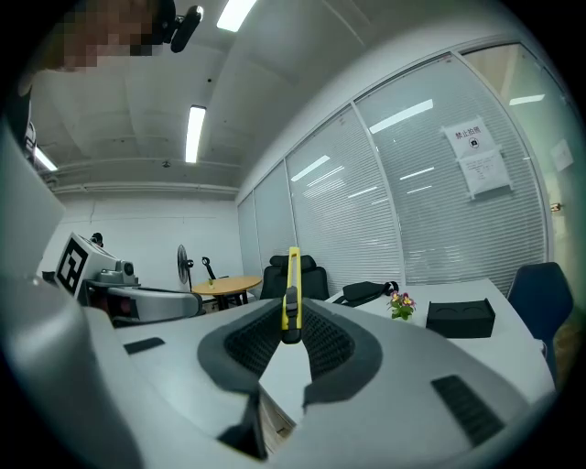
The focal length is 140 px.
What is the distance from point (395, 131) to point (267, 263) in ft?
7.583

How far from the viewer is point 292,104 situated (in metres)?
1.573

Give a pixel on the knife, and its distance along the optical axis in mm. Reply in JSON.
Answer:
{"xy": [292, 294], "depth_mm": 115}

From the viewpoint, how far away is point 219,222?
3.263m

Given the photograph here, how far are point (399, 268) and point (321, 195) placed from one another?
3.089ft

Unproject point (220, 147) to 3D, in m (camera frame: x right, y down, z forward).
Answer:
(-1.674, -1.990, 2.667)

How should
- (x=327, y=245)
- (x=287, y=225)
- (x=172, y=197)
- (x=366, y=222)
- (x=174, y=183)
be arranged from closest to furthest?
(x=366, y=222) → (x=327, y=245) → (x=287, y=225) → (x=174, y=183) → (x=172, y=197)

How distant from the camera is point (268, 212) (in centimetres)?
217.5

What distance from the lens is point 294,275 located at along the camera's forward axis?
0.439 ft

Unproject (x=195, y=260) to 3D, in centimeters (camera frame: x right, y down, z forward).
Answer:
(-227.7, 64.3, 281.2)

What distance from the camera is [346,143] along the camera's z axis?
42.36 inches

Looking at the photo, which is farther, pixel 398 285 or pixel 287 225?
pixel 287 225

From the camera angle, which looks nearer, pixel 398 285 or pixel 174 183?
pixel 398 285

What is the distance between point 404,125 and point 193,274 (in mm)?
4112

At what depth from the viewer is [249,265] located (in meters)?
2.967

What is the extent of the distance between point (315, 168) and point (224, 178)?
3008mm

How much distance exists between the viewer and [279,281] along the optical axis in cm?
127.4

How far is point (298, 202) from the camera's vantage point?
5.326 ft
